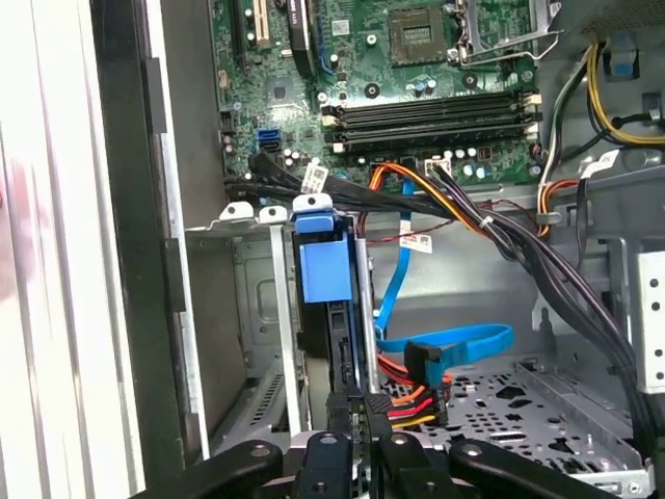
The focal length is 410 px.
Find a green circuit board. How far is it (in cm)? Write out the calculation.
Pixel: (264, 94)
Edge pixels: (218, 92), (497, 92)
Size in the image = 497 - 218 = 279 px
True size: about 21.6 cm
Distance from the camera = focal length * true size / size in the image = 410 * 21.6 / 279 = 31.7 cm
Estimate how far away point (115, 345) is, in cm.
35.8
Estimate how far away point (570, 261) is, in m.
0.259
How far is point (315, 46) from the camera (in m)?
0.283
